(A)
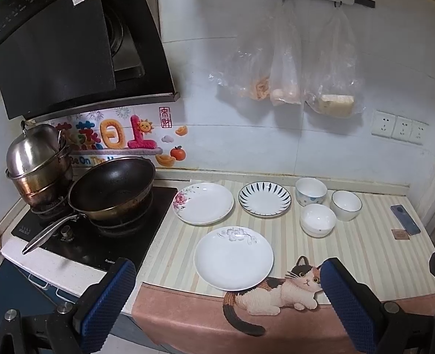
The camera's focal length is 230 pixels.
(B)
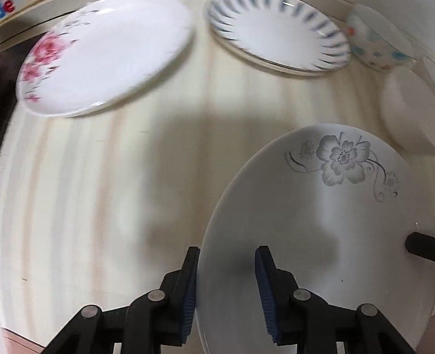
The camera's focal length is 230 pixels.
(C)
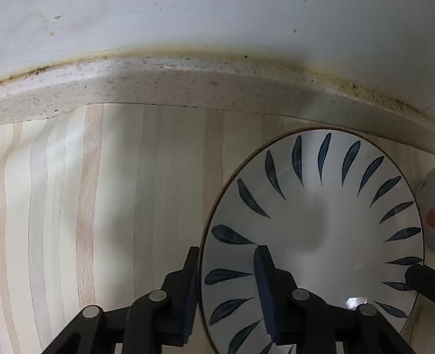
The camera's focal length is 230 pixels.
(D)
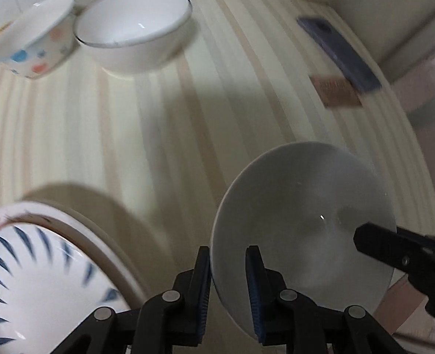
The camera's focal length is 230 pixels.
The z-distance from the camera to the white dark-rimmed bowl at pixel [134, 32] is 8.5 inches.
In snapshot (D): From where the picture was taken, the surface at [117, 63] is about 6.7 inches away.
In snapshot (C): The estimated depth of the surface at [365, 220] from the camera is 6.2 inches.
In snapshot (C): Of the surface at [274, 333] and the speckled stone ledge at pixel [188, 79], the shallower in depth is the surface at [274, 333].
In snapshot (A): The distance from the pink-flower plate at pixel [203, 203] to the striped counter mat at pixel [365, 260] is 22.0 inches.
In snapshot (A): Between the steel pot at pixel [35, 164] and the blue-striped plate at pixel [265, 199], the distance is 33.0 inches.
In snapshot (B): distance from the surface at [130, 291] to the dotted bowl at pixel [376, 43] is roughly 15.4 inches
